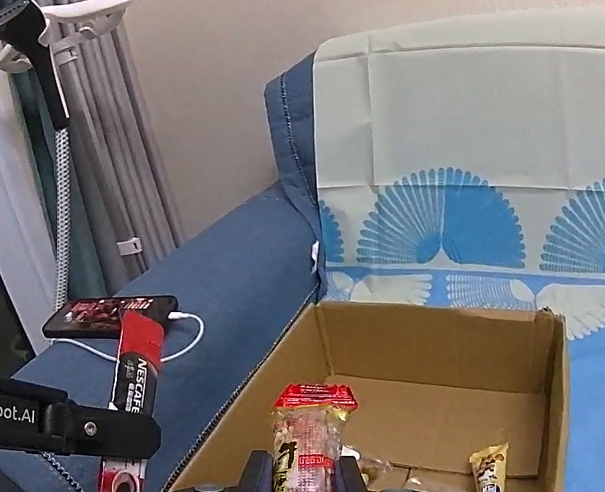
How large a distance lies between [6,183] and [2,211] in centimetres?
6.6

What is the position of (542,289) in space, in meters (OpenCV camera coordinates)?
(0.363, 0.056, 0.763)

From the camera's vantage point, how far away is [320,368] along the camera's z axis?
61.5 centimetres

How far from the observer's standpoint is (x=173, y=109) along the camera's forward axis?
3.967ft

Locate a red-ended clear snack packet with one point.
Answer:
[310,470]

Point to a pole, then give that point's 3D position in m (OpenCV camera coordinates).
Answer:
(50,44), at (-0.431, -0.368, 0.829)

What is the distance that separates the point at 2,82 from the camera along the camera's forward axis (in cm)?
104.3

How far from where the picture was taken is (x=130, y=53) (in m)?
1.172

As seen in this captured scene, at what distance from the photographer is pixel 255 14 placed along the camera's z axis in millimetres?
1035

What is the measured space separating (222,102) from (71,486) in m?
0.908

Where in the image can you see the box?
[549,412]

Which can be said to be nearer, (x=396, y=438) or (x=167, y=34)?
(x=396, y=438)

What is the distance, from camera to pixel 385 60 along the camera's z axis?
81.5cm

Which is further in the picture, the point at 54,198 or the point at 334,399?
the point at 54,198

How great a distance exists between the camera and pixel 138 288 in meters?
0.683

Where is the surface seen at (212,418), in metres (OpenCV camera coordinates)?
(-0.105, 0.198, 0.599)

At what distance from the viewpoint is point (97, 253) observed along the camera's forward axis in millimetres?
1058

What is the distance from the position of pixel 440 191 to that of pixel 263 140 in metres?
0.465

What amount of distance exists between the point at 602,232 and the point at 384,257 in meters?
0.352
